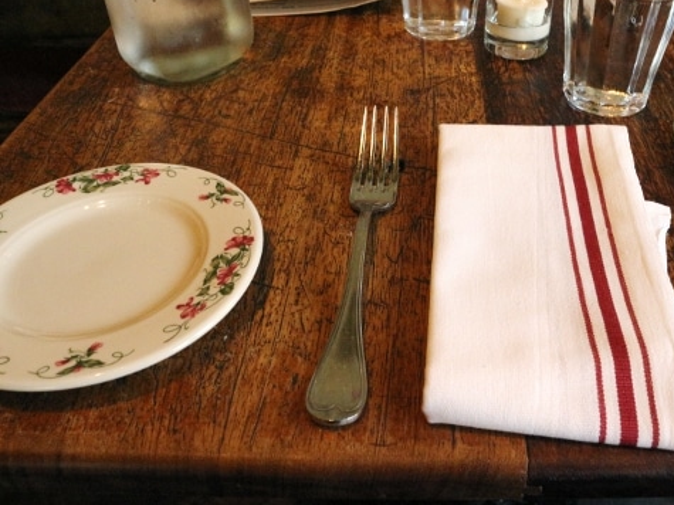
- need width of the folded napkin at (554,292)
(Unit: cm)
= 12.4
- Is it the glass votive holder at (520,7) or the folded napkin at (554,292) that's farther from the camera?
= glass votive holder
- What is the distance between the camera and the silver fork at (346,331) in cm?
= 47.0
